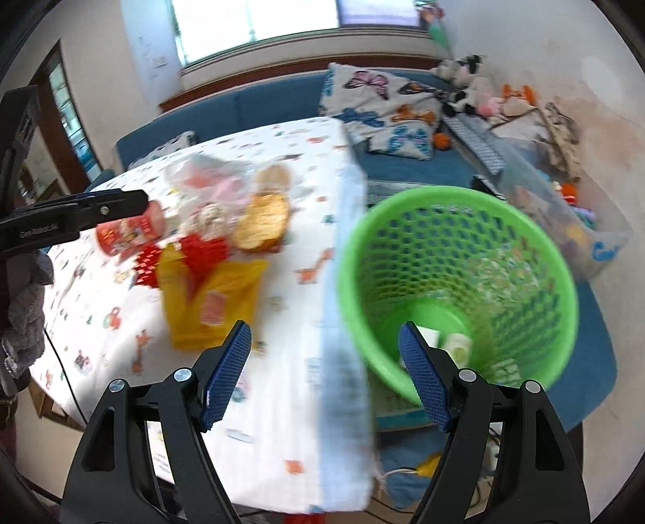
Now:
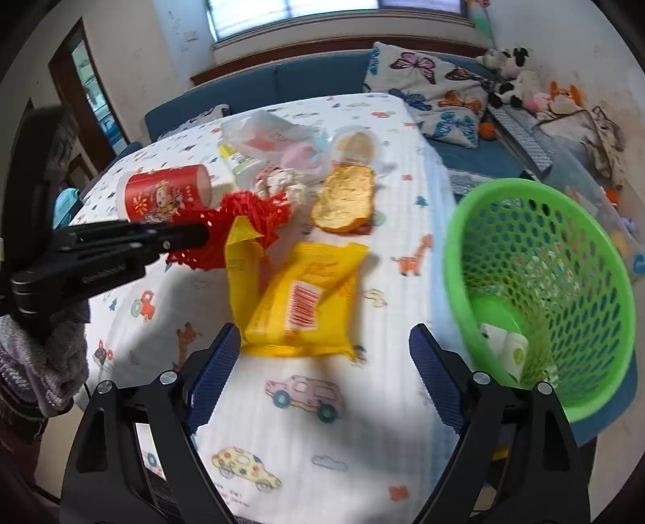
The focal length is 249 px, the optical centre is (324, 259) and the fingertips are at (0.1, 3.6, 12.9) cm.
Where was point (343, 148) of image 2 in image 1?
[261, 180]
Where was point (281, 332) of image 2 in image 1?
[198, 330]
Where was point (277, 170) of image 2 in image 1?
[207, 205]
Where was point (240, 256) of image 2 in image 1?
[170, 273]
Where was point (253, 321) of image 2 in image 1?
[182, 322]
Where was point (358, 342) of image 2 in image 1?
[261, 338]
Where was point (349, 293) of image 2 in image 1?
[253, 299]
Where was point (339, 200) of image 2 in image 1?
[259, 225]
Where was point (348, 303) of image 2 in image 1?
[251, 307]
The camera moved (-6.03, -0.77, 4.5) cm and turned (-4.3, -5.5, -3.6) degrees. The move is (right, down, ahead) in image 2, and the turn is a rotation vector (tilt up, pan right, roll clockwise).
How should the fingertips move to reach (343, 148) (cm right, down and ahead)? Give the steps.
Match in image 1: (261, 180)
Lens distortion: too large to triangulate
Estimated depth ≈ 22.6 cm
Right of the camera ≈ 1.8 cm
Down from the camera ≈ -10.9 cm
From the fingertips = (right, down, depth) - fingertips = (1.8, -10.9, 22.6) - (0.1, 3.6, 12.9) = (1.7, -14.5, 9.7) cm
Between the fingers? no
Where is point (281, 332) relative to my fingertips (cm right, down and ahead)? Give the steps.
Match in image 1: (198, 330)
Lens distortion: too large to triangulate
Estimated depth ≈ 14.4 cm
Right of the camera ≈ -2.6 cm
Down from the camera ≈ 4.4 cm
From the fingertips = (right, down, depth) - fingertips = (-2.6, 4.4, 14.4) - (0.1, 3.6, 12.9) = (-2.7, 0.8, 1.5) cm
Between the fingers? maybe
